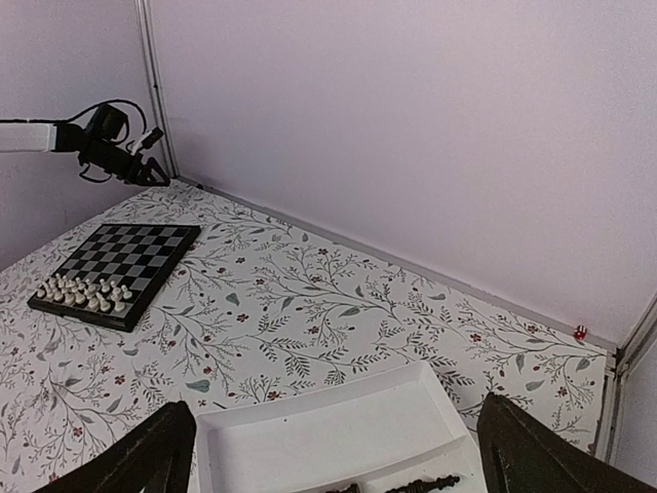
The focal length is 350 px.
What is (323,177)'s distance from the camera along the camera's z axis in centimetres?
64.0

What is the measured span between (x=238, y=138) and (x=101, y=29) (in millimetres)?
516

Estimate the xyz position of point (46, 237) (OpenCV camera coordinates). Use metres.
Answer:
(-0.753, -0.016, 0.718)

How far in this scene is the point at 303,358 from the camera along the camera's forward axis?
425 millimetres

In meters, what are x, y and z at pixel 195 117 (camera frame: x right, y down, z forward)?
(-0.344, -0.322, 0.809)

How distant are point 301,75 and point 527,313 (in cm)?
53.6

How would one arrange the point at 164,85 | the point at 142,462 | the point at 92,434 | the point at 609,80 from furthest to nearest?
the point at 164,85 → the point at 92,434 → the point at 609,80 → the point at 142,462

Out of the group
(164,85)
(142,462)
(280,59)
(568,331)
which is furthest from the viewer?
(164,85)

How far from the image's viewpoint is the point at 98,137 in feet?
1.945

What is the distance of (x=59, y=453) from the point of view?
0.285m

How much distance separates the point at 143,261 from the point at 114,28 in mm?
654

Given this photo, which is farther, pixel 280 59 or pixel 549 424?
pixel 280 59

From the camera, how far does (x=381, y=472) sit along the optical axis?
11.37 inches

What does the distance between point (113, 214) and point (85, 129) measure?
268 millimetres

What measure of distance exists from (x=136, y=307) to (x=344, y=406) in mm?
352

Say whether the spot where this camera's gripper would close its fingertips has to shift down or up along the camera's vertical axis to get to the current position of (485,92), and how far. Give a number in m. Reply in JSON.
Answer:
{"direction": "up", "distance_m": 0.246}

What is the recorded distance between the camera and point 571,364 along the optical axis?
37.4 centimetres

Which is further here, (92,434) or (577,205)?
(577,205)

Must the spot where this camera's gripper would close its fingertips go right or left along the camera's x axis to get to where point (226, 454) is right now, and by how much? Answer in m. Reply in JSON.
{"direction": "left", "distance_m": 0.112}

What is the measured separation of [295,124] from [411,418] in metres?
0.518

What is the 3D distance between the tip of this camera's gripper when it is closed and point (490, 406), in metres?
0.048

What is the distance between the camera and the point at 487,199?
1.515 feet

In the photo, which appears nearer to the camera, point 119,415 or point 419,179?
point 119,415

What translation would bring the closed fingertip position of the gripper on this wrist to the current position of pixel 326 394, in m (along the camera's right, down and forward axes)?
(-0.005, 0.110, 0.260)

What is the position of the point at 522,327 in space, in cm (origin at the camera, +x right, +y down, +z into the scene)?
(27.4, 11.9, 44.0)

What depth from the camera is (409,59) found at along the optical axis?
16.98 inches

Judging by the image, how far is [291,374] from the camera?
406mm
